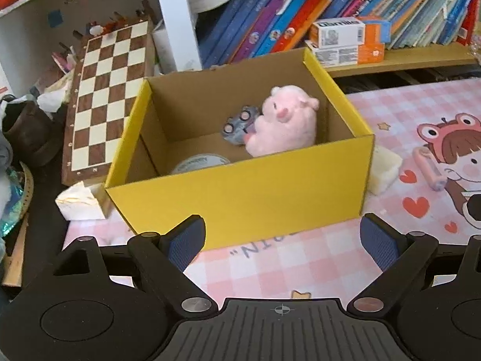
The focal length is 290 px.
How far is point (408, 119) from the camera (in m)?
0.455
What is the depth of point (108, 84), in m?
0.394
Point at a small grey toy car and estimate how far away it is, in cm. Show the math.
Location: (238, 124)
Endpoints: (229, 142), (251, 106)
Apparent span = √((251 - 229)² + (142 - 106)²) = 42 px
Physical span ≈ 5.9 cm
Depth = focal length × physical span / apparent span = 290 × 5.9 / 42 = 40.7 cm
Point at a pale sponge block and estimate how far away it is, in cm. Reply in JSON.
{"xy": [385, 169], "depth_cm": 33.4}
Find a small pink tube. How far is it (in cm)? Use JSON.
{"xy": [428, 169], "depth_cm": 34.7}
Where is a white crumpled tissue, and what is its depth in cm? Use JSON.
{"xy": [80, 201], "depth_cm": 31.5}
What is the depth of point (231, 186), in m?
0.244
